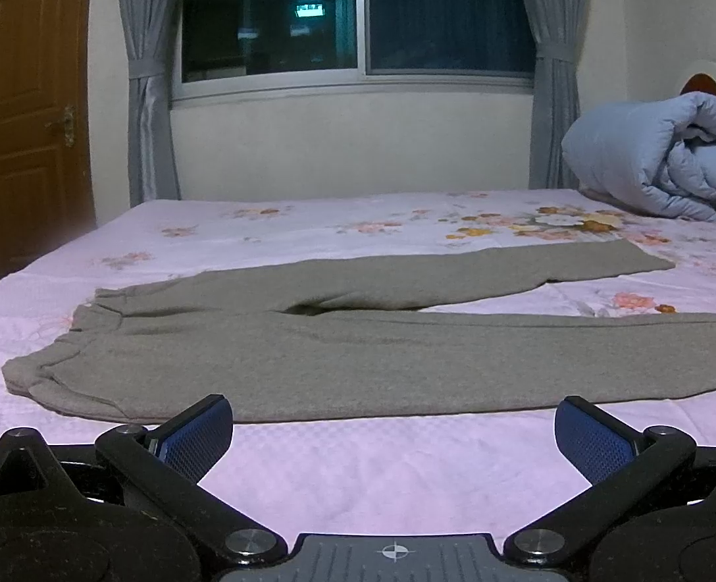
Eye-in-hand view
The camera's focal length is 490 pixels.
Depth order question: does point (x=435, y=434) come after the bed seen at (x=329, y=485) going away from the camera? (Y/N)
Y.

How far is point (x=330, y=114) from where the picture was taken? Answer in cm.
190.6 cm.

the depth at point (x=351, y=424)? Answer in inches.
13.3 in.

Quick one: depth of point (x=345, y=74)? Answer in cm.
191.2 cm.

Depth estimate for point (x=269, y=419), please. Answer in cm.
34.6 cm.

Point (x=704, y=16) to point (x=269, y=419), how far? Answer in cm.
188.4 cm.

